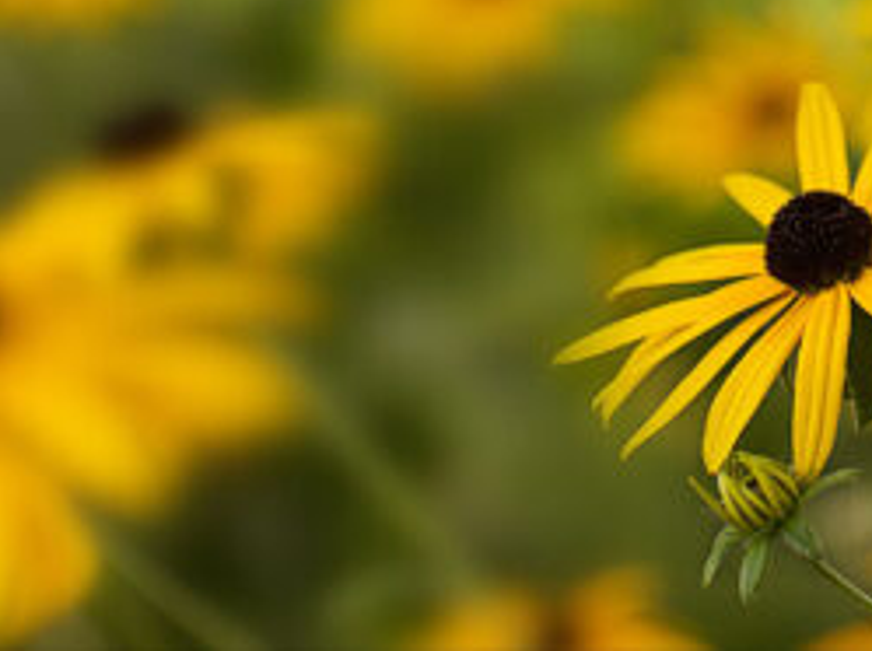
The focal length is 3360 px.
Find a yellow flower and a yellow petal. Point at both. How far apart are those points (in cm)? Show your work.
Yellow flower: at (824, 281), depth ≈ 41.9 cm
Yellow petal: at (821, 379), depth ≈ 40.2 cm
Difference across the image ≈ 1.1 cm
Depth difference = 41.9 − 40.2 = 1.7 cm
Total distance = √(difference across the image² + depth difference²) = √(1.1² + 1.7²) = 2.0 cm
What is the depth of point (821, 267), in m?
0.42
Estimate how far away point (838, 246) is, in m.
0.42
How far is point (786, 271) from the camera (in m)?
0.42
